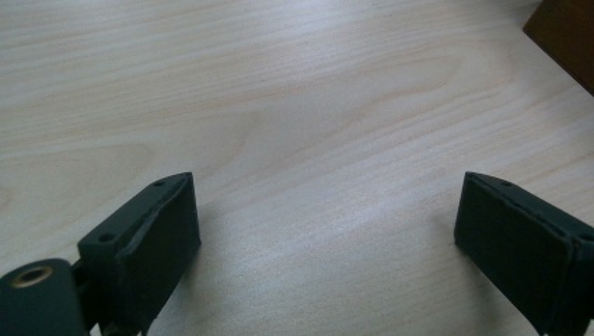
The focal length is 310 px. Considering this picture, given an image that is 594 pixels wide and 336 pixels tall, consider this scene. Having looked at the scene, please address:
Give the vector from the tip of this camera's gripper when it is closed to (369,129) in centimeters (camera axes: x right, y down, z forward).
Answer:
(1.9, -2.3, 0.7)

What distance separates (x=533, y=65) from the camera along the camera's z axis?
0.451 feet

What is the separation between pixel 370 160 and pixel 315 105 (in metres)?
0.033

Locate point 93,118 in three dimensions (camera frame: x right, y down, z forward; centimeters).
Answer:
(-8.3, -2.0, 12.3)

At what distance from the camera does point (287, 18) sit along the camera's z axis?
0.152 meters

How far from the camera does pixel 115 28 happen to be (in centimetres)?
14.9

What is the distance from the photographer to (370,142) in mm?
118

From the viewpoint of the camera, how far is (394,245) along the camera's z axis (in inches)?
3.89

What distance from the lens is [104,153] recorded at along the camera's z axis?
11.5 cm

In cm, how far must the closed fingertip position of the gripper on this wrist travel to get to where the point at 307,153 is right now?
1.4

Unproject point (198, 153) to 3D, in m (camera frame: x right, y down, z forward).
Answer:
(-0.037, -0.006, 0.115)

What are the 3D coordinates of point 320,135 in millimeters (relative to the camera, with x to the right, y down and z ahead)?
(9, -13, 119)

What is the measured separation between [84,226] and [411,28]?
0.162 m

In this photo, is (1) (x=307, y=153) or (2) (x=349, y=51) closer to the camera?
(1) (x=307, y=153)

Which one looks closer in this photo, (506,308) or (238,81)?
(506,308)

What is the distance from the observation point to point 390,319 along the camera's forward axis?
0.088 meters

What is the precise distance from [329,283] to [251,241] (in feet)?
0.092

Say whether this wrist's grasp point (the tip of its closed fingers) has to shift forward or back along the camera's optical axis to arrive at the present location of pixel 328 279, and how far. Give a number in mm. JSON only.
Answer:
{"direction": "back", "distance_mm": 20}

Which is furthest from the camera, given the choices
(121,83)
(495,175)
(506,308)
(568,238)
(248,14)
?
(248,14)

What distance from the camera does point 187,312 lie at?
89 mm

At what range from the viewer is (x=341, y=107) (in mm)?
126

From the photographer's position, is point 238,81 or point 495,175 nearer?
point 495,175

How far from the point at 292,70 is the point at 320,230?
2.89 inches

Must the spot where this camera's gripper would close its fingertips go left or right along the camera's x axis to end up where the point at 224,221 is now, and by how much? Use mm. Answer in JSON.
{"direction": "left", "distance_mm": 34}

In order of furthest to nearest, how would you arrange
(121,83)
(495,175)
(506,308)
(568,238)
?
1. (121,83)
2. (495,175)
3. (506,308)
4. (568,238)

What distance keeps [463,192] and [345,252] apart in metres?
0.039

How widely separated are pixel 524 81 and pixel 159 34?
0.558 feet
